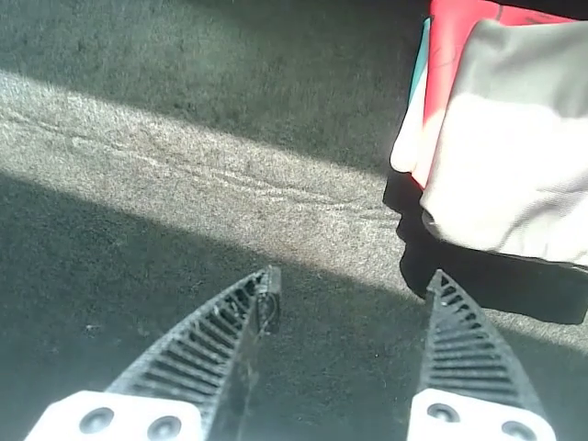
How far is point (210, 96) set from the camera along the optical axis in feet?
1.07

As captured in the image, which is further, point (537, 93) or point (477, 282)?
point (477, 282)

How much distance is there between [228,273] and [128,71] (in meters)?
0.17

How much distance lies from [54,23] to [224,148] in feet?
0.55

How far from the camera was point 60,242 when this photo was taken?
0.996 ft

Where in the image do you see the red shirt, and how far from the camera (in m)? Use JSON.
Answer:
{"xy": [455, 55], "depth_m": 0.273}

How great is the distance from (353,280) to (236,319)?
0.694 feet

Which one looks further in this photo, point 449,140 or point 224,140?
point 224,140

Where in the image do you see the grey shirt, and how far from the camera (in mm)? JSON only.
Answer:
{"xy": [524, 156], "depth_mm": 243}

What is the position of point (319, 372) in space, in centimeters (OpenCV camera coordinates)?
(2.0, 11.3, 30.0)

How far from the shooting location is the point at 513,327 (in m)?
0.31

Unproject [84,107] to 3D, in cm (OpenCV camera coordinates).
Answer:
(-15.6, -8.1, 31.9)

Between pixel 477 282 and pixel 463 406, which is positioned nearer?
pixel 463 406

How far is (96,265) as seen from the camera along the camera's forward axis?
302 millimetres

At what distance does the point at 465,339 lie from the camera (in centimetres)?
9.9

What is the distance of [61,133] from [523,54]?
0.32m

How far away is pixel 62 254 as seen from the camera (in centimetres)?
30.2

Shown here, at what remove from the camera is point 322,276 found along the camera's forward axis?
311 mm

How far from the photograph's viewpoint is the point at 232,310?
0.11 meters
